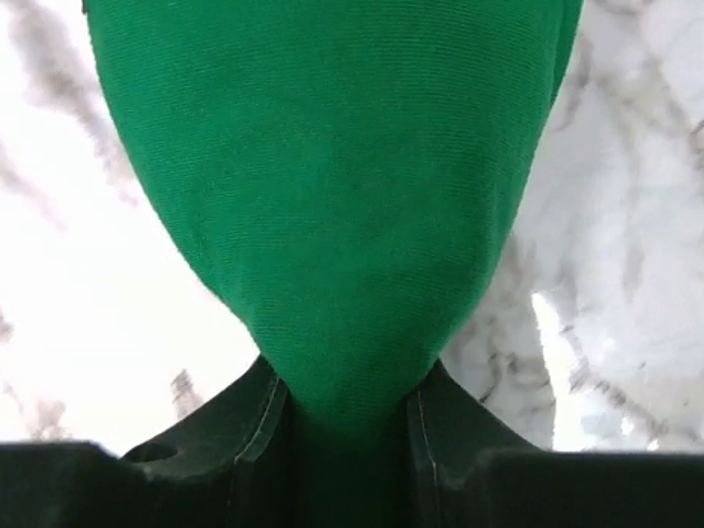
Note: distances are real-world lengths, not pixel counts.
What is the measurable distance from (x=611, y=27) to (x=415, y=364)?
5.39 inches

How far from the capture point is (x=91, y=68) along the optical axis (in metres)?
0.248

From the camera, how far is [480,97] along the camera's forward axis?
0.326 feet

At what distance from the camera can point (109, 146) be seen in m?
0.255

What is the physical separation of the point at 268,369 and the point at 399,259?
0.033 m

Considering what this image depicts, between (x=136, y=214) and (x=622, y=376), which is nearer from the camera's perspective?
(x=622, y=376)

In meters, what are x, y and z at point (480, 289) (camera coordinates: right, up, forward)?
(0.023, -0.005, 0.106)

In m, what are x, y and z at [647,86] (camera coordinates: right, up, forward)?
(0.092, 0.055, 0.178)

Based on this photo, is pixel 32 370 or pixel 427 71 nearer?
pixel 427 71

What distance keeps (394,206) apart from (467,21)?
0.109ft

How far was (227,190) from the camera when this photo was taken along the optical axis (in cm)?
10.1

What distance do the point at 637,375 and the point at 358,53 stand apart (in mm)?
164

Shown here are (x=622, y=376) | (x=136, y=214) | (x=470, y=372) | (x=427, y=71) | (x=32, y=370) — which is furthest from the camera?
(x=32, y=370)

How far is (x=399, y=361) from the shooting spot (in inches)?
3.94

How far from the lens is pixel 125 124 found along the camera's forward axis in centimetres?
10.8

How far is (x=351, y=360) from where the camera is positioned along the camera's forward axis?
0.099 m

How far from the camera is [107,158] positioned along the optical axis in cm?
25.7

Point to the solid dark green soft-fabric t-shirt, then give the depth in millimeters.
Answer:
(337,124), 97 millimeters
